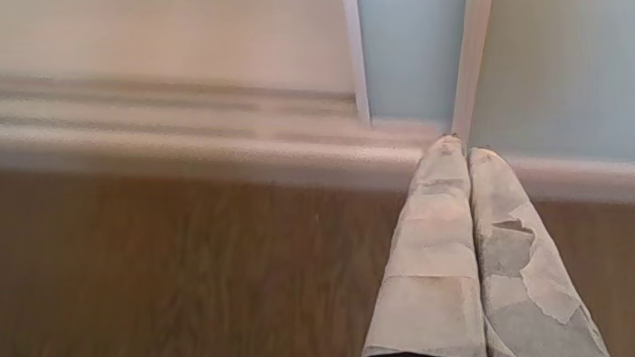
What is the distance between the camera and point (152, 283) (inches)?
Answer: Looks like 30.9 in.
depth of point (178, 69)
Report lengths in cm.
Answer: Its depth is about 83.9 cm.
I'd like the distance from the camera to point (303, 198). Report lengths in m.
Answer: 0.811 m, roughly.
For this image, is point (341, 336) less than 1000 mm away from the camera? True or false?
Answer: True
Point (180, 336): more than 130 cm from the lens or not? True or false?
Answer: False
